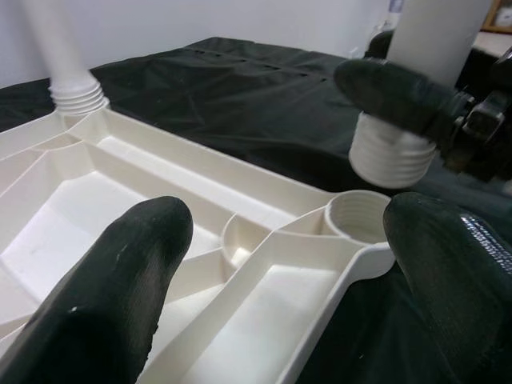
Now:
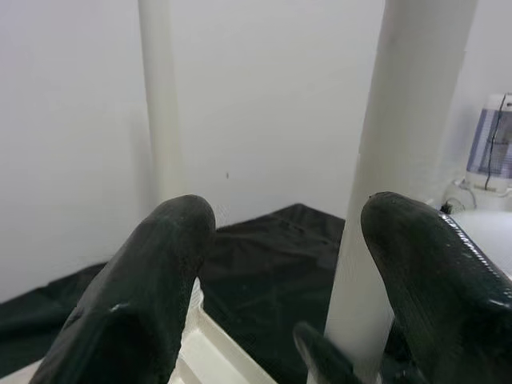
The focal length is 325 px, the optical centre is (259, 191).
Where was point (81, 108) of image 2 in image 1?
out of view
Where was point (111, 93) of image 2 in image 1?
out of view
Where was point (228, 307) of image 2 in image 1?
[140, 111]
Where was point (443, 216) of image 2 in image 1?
on the gripper
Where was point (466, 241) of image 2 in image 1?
on the gripper
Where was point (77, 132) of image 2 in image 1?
out of view
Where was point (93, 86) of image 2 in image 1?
out of view
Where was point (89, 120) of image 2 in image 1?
out of view
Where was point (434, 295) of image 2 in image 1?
on the gripper
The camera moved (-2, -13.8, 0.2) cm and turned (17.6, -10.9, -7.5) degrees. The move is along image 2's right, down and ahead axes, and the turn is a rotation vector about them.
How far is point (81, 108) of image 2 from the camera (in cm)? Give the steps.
Match in image 1: out of view, so can't triangulate
Estimated depth: about 43.0 cm
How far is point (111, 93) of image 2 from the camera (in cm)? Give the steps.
Match in image 1: out of view, so can't triangulate
Estimated depth: about 44.9 cm
